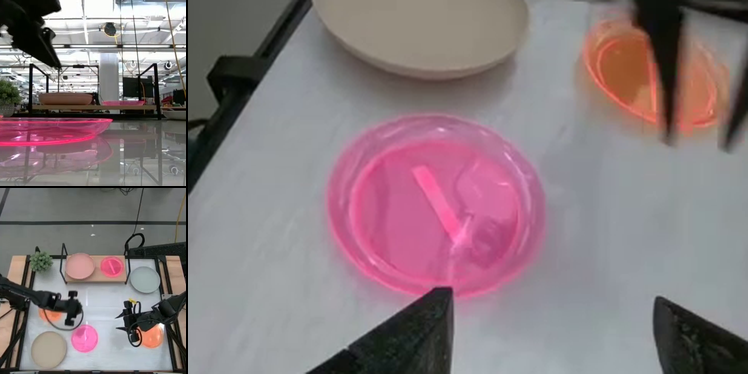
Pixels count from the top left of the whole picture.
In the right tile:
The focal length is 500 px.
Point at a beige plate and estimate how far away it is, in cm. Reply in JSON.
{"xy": [420, 2], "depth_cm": 48.8}
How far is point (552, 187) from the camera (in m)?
0.395
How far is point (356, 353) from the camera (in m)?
0.075
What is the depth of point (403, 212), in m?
0.355
